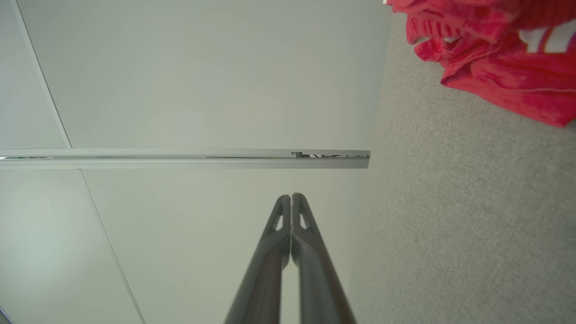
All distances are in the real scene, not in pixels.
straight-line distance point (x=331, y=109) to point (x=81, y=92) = 0.782 m.
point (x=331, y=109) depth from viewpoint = 0.682 m.
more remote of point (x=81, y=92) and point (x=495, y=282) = Point (x=81, y=92).
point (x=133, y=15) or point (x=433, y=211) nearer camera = Point (x=433, y=211).
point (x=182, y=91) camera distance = 0.665 m.
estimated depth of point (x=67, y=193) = 0.823 m.
